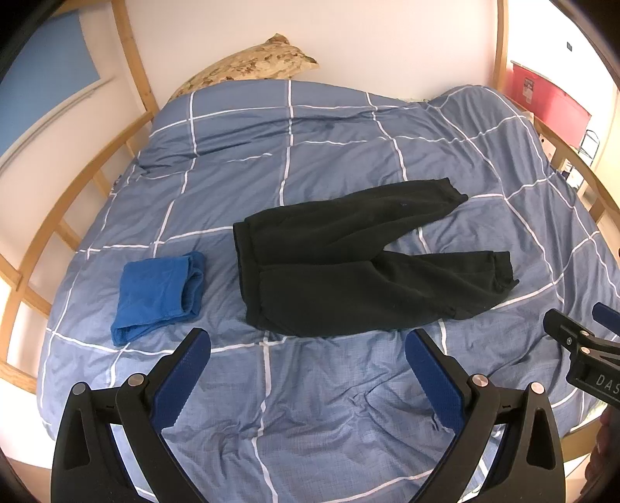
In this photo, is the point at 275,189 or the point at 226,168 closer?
the point at 275,189

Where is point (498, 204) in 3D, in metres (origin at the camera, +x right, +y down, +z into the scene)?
(0.497, -0.154, 0.462)

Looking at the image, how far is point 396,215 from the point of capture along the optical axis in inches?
18.53

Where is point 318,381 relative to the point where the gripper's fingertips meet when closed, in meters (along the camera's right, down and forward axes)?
(0.016, 0.141, 0.193)

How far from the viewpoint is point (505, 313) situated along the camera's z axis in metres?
0.323

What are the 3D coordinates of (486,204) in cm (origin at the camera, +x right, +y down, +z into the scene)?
(45.7, -15.0, 47.0)

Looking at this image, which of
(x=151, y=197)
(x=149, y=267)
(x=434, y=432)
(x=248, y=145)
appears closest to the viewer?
(x=434, y=432)

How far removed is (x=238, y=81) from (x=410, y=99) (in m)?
0.828

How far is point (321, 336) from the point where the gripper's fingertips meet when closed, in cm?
25.1

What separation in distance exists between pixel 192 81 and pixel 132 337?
0.907 meters

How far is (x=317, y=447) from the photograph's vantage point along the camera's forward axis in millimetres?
249

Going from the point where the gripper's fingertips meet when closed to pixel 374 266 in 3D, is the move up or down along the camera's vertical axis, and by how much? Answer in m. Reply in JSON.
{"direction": "up", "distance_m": 0.029}

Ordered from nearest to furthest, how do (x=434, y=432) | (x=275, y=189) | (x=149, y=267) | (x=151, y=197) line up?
(x=434, y=432), (x=149, y=267), (x=275, y=189), (x=151, y=197)

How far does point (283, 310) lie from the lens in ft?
1.207

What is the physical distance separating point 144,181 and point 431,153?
0.932m

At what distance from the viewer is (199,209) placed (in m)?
0.546

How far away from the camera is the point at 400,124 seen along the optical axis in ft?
2.364

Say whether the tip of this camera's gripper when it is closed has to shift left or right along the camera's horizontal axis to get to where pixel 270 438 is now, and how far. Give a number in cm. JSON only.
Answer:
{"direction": "left", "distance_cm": 5.2}

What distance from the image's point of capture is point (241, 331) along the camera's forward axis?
0.384 meters

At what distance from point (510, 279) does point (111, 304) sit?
2.905 feet

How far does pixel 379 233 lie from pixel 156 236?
0.535m

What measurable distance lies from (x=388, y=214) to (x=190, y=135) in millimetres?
682

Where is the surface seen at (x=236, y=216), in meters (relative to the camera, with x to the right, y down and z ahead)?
(-0.162, -0.106, 0.520)

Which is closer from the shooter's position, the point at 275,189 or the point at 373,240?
the point at 373,240

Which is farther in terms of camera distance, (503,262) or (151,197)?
(151,197)

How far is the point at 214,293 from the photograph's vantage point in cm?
43.2

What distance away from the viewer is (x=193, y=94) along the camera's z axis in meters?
0.589
